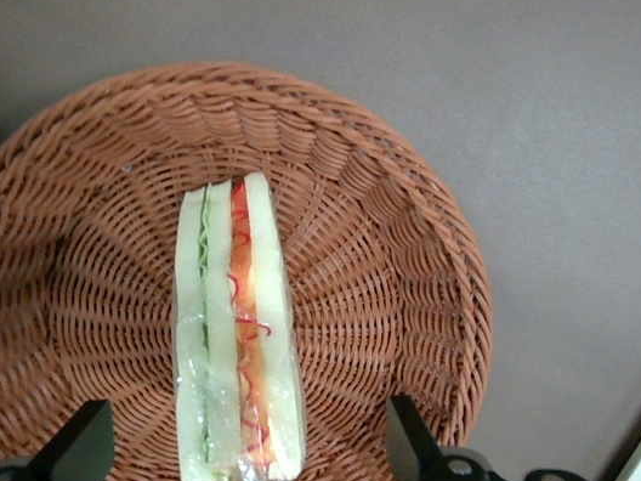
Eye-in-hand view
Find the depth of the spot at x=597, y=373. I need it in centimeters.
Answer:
About 32.0 cm.
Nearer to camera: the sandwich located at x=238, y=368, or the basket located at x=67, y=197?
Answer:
I'd say the sandwich.
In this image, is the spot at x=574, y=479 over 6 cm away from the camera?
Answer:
Yes.
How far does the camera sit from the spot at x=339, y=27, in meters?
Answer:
Around 0.265 m.
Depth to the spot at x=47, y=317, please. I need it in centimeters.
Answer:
Its depth is about 28.4 cm.
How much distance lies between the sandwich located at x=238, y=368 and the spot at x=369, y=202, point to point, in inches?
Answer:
About 4.7 in, straight-line.
